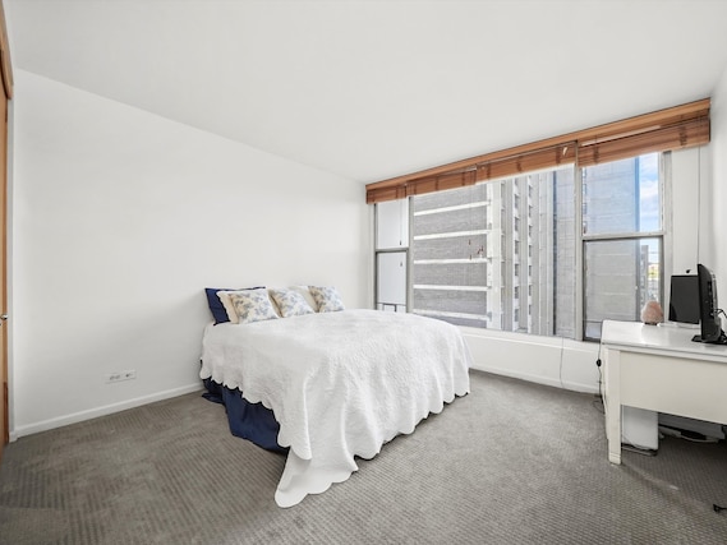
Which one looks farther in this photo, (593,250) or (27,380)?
(593,250)

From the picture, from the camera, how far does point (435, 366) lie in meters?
2.62

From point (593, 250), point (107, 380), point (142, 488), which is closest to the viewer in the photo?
point (142, 488)

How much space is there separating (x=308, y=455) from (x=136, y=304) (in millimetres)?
2075

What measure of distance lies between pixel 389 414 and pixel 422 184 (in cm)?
316

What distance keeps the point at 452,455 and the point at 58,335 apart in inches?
115

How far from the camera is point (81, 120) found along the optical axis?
98.1 inches

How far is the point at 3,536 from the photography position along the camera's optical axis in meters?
1.36

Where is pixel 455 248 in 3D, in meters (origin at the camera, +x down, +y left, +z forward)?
(-0.32, -1.24, 4.32)

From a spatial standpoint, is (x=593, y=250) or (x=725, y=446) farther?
(x=593, y=250)

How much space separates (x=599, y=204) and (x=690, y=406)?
2084mm

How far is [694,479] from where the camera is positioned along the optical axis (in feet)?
5.69

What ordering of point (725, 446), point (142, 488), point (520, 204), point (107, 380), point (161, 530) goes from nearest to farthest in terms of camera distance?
point (161, 530) → point (142, 488) → point (725, 446) → point (107, 380) → point (520, 204)

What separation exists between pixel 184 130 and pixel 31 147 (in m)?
1.11

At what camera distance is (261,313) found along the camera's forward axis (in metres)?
3.00

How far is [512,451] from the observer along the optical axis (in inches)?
80.1

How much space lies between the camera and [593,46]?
6.32 feet

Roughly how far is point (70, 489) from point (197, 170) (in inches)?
101

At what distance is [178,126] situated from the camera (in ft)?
9.89

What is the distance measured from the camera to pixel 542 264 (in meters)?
3.65

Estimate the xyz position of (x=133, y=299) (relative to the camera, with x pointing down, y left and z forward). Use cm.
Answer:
(23, 194, 273)

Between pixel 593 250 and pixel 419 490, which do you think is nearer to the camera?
pixel 419 490

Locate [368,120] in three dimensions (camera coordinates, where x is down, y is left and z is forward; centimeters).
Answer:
(-138, -5, 292)
